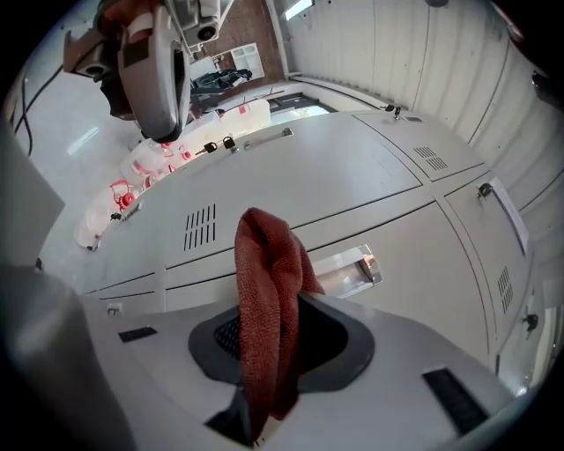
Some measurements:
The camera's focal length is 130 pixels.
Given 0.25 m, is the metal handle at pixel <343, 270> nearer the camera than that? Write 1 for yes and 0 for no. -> 1
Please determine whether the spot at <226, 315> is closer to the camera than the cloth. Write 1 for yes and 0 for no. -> 1
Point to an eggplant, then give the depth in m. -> Eggplant not found
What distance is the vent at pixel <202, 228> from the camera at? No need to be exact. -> 0.18 m
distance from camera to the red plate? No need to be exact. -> No red plate visible
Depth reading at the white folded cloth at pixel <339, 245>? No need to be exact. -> Not visible
